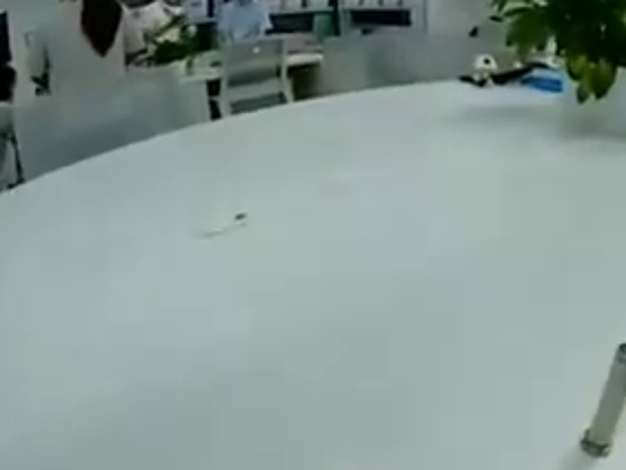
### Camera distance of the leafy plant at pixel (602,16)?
The leafy plant at pixel (602,16) sits 60.2 cm from the camera.

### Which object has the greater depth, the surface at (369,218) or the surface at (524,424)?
Depth comparison of the surface at (369,218) and the surface at (524,424): the farther is the surface at (369,218).

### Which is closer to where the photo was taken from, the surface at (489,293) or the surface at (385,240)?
From the camera's viewpoint, the closer of the surface at (489,293) and the surface at (385,240) is the surface at (489,293).

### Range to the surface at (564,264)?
The surface at (564,264) sits 32.2 cm from the camera.

